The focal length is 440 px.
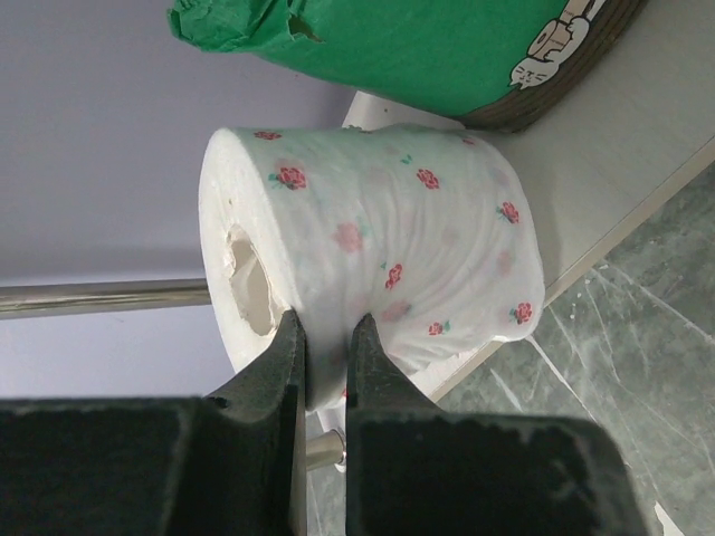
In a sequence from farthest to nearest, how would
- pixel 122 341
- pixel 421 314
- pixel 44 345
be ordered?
1. pixel 122 341
2. pixel 44 345
3. pixel 421 314

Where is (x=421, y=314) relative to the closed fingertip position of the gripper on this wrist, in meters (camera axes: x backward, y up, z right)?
(-0.002, 0.004, 0.021)

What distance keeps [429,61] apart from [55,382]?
18.98 inches

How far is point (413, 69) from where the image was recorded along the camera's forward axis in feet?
0.455

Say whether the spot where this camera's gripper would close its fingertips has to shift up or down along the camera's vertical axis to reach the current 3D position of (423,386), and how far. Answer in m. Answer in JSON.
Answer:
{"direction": "down", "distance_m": 0.050}

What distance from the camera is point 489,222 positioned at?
0.161 metres

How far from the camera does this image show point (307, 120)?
338 millimetres

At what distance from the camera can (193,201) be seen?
0.353 meters

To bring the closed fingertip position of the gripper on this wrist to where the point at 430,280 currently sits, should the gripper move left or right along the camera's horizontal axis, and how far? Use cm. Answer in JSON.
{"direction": "right", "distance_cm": 2.4}

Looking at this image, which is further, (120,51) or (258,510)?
(120,51)

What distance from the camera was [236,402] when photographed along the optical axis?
7.4 centimetres

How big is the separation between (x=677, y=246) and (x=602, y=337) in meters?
0.060

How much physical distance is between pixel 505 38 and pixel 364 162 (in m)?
0.057

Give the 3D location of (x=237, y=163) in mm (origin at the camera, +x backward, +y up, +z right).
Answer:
(-139, 34, -38)

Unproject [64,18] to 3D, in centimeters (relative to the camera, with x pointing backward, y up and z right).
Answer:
(-23.5, 13.7, -15.9)

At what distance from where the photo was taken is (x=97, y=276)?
36.4 centimetres

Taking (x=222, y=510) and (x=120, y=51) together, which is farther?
(x=120, y=51)

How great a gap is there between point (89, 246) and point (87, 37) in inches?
6.32

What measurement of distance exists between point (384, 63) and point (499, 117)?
0.214 ft

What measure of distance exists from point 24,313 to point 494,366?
1.126 feet

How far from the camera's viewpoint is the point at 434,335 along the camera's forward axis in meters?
0.157

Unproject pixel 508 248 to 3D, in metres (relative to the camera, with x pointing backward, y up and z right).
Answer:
(-0.165, 0.009, 0.058)

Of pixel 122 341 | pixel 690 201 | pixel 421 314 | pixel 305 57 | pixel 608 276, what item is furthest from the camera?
pixel 122 341

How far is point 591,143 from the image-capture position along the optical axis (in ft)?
0.552

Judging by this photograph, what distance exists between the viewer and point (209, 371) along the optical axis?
531 mm

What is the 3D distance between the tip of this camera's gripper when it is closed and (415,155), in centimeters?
6.3

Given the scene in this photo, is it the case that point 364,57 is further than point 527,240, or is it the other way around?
point 527,240
